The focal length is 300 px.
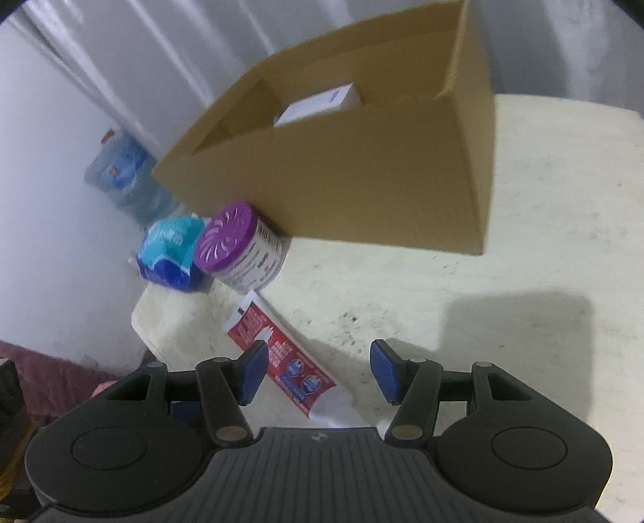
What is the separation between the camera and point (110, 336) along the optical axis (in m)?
1.115

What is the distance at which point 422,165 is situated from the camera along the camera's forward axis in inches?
5.03

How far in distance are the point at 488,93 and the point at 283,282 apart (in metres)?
0.236

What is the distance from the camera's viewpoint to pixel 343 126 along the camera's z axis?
0.418 feet

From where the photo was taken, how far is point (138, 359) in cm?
124.9

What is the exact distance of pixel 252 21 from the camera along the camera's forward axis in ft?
1.224

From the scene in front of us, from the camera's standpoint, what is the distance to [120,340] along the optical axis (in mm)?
1155

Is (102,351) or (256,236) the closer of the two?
(256,236)

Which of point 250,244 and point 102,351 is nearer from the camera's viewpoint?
point 250,244

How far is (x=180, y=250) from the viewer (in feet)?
0.929

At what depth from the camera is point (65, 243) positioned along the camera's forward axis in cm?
86.4

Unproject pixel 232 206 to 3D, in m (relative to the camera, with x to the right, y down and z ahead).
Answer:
(-0.076, -0.061, 0.252)

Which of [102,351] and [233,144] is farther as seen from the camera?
[102,351]

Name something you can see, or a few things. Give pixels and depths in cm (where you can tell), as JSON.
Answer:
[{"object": "water bottle", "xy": [121, 177]}, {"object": "open cardboard box", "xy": [362, 181], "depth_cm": 15.9}, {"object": "red toothpaste tube", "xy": [282, 354]}, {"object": "white carton", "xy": [318, 103], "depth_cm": 31.4}]

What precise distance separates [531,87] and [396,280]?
0.357 metres

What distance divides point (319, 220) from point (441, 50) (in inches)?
8.90

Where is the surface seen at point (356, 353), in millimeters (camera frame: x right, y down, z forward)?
(24, 49, 180)

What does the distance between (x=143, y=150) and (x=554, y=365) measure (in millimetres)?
1208
